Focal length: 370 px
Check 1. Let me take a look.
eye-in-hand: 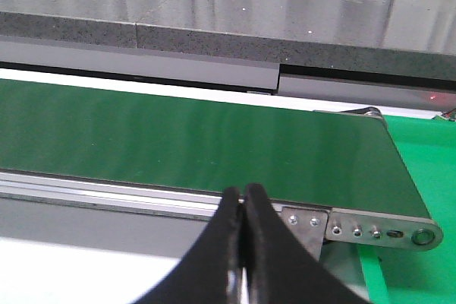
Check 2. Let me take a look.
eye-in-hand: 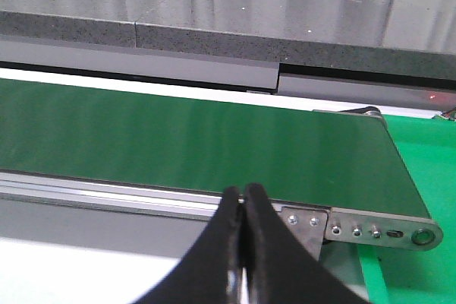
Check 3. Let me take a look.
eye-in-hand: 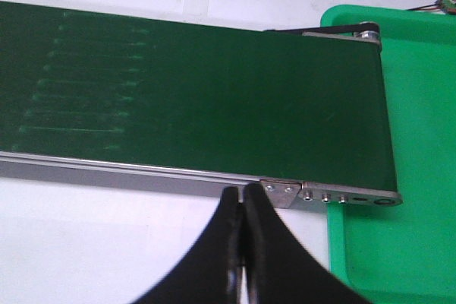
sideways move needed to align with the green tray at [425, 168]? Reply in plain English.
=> It comes to 18.3 centimeters right.
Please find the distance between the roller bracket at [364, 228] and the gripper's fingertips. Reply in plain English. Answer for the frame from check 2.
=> Something like 18.4 centimeters.
